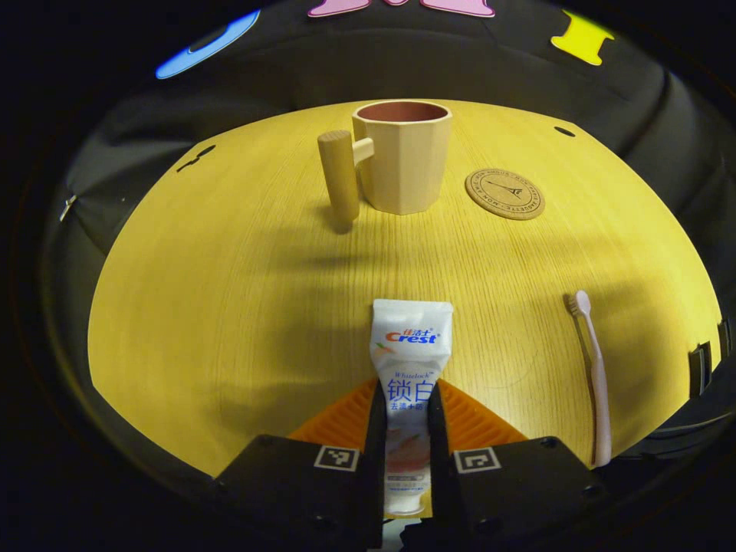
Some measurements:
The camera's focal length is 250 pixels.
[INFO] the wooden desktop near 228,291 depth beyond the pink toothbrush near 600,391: 9.9 centimetres
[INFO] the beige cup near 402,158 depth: 15.9 centimetres
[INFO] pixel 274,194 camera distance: 25.9 centimetres
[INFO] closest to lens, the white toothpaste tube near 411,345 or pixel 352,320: the white toothpaste tube near 411,345
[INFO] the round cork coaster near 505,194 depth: 21.2 centimetres
